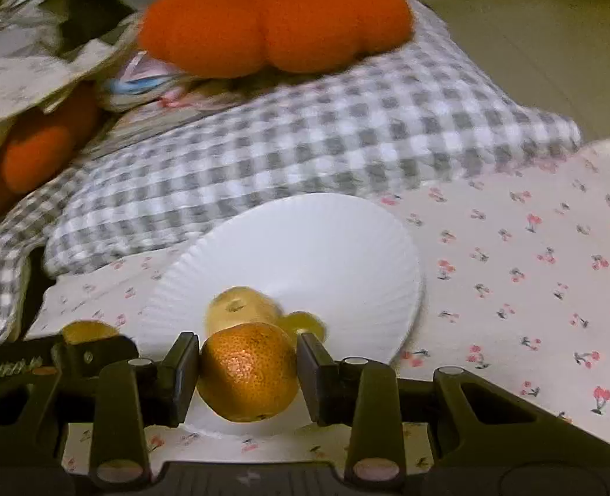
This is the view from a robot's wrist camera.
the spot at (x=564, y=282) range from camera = 26.8 cm.
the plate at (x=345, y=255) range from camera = 32.4 cm.
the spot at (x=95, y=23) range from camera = 87.2 cm.
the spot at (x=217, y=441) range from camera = 26.8 cm.
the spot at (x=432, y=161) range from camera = 37.3 cm.
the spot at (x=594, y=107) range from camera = 100.0 cm.
